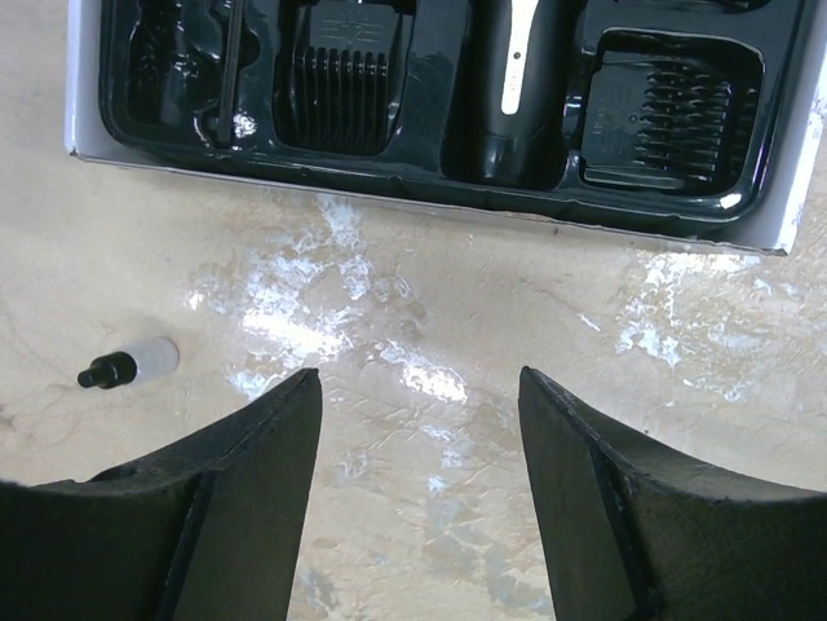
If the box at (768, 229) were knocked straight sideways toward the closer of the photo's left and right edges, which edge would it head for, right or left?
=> right
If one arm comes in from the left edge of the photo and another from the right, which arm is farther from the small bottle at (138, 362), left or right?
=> right
